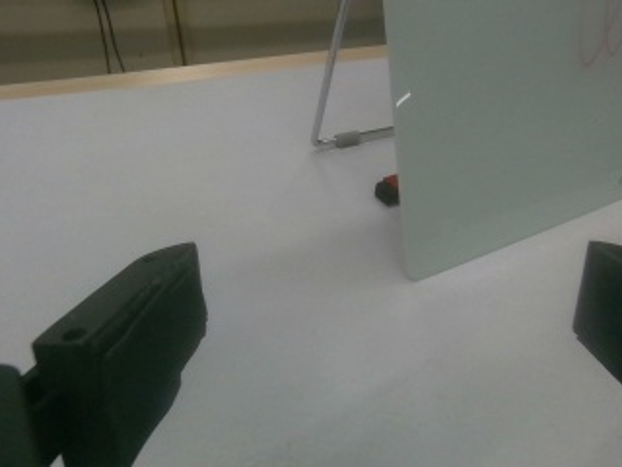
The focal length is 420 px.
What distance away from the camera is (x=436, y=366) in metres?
0.18

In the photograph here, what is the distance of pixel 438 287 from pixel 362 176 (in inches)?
4.78

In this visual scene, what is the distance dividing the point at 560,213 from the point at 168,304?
0.25 meters

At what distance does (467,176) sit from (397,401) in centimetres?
11.6

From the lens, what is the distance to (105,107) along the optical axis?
17.20 inches

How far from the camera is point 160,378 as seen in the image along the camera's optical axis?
2.91 inches

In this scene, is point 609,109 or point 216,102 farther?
point 216,102

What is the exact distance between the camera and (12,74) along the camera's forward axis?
50.02 inches

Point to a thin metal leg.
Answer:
[327,90]

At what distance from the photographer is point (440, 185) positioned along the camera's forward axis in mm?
205

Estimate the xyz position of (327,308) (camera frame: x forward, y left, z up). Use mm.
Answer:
(203, -8, -36)

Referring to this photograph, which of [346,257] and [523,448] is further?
[346,257]

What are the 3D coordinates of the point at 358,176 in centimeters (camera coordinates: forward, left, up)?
(30.8, -3.5, 4.2)

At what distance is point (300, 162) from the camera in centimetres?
33.1

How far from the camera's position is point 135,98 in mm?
456

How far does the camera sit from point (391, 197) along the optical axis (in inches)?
10.74

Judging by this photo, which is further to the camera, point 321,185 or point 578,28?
point 321,185

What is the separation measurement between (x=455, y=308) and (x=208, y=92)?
1.233 ft
